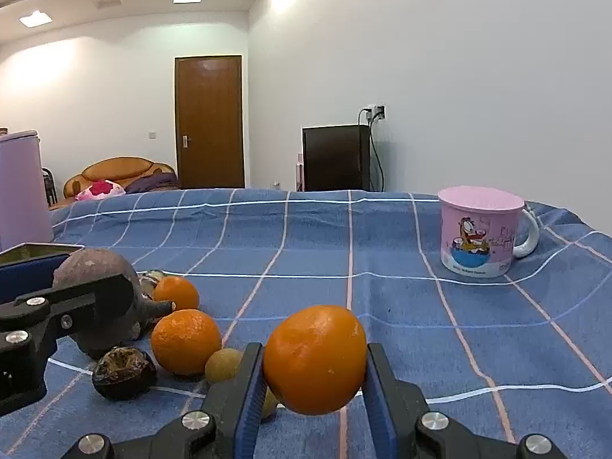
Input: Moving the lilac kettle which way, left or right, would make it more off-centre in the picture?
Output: left
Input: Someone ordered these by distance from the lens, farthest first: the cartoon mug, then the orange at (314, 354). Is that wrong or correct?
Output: correct
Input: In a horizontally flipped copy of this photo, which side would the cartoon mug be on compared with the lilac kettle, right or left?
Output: left
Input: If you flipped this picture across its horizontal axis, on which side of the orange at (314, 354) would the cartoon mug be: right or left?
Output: right
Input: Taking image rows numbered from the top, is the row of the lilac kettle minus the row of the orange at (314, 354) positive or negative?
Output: negative
